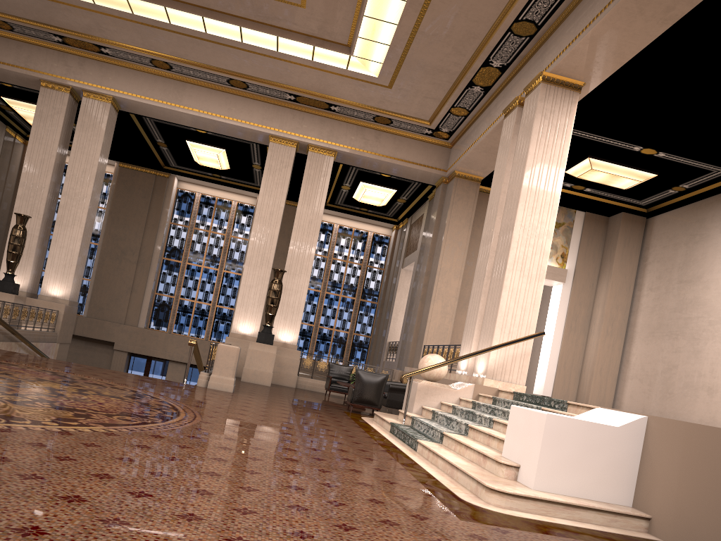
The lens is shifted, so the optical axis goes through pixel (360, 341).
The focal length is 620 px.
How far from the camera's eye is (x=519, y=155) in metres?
10.9

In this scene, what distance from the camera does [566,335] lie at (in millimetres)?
17320

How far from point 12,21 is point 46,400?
12831 millimetres

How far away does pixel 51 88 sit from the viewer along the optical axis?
1553 centimetres

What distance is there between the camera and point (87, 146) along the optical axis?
51.3 ft

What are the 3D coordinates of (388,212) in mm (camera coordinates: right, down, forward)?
(1005, -4673, 22418)

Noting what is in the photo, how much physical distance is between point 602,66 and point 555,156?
1.50m

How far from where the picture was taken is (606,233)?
17.5m

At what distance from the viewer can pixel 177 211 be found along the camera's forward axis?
2308 cm

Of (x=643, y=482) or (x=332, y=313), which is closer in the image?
(x=643, y=482)

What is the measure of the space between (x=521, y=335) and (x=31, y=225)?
12.3 meters

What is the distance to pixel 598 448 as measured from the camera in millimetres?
5394

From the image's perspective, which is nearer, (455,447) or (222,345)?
(455,447)

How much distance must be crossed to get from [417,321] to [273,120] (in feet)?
21.2

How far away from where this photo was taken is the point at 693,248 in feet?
48.6

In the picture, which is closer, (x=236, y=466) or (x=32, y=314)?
(x=236, y=466)

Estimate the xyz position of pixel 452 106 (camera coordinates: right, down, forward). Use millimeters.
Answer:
(2144, -5481, 14474)

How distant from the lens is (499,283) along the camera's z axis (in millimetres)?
10560

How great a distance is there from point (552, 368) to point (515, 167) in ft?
25.7

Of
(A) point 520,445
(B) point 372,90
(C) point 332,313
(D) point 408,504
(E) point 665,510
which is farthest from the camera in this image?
(C) point 332,313

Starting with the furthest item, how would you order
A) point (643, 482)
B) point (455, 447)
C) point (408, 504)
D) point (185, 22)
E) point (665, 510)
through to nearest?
point (185, 22), point (455, 447), point (643, 482), point (665, 510), point (408, 504)

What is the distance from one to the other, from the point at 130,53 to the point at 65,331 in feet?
23.0

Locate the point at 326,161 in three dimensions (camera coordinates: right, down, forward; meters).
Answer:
(-0.91, -4.77, 16.45)
